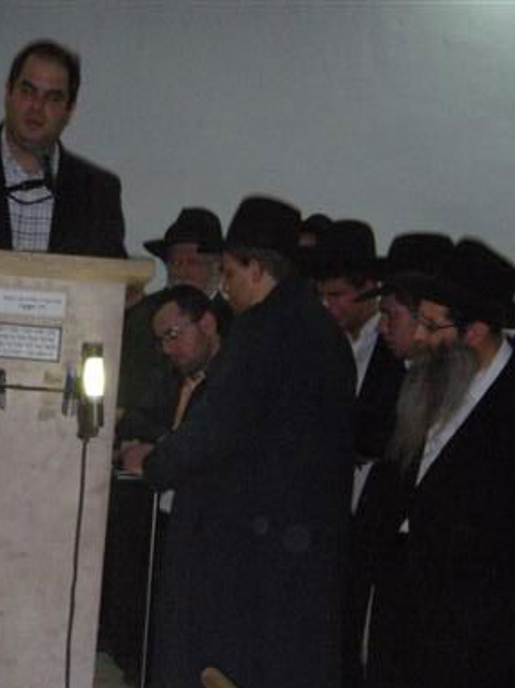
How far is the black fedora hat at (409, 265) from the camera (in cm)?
510.0
